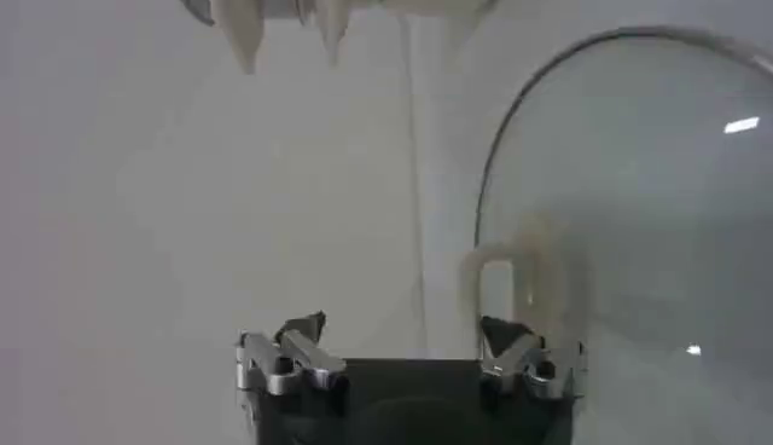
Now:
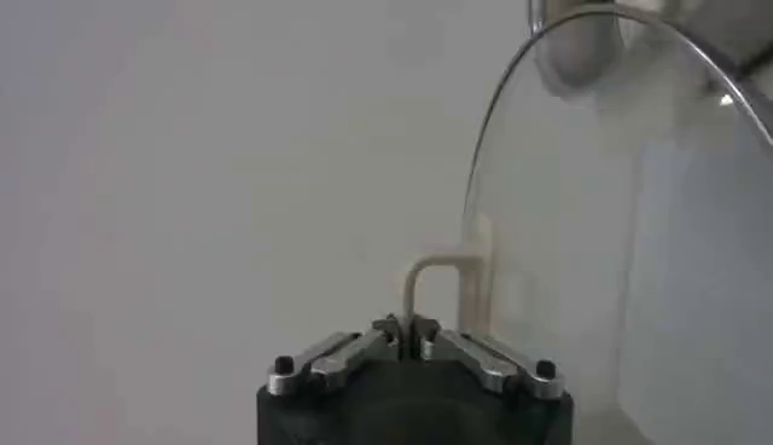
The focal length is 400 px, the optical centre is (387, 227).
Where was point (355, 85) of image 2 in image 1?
[104, 45]
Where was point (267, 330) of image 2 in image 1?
[29, 332]
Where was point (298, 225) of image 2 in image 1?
[56, 204]
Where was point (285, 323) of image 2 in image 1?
[52, 320]
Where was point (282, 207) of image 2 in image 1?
[31, 185]
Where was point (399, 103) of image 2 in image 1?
[157, 63]
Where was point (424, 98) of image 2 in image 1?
[185, 57]
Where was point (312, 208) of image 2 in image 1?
[70, 183]
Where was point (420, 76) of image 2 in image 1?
[177, 34]
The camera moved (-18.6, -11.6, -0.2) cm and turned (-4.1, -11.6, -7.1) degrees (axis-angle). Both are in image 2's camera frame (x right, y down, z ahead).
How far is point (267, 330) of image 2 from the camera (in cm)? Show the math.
Match in image 1: (29, 332)
Lens distortion: small
With the camera's turn undone = (29, 332) rotated by (4.1, 11.6, 7.1) degrees = (150, 256)
Parallax in x = 150 − 267 = -117 px
Pixels from centre = 150 − 387 = -237 px
Depth = (focal length × move right − pixels from centre × move ahead) / parallax = (400 × (-18.6) − (-237) × (-0.2)) / (-117) = (-7440 − 47.4) / (-117) = -7487.4 / (-117) = 64.0 cm
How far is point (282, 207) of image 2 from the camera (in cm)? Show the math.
Match in image 1: (31, 185)
Lens distortion: small
With the camera's turn undone = (31, 185) rotated by (4.1, 11.6, 7.1) degrees = (160, 130)
Parallax in x = 160 − 282 = -122 px
Pixels from centre = 160 − 387 = -227 px
Depth = (focal length × move right − pixels from centre × move ahead) / parallax = (400 × (-18.6) − (-227) × (-0.2)) / (-122) = (-7440 − 45.4) / (-122) = -7485.4 / (-122) = 61.4 cm
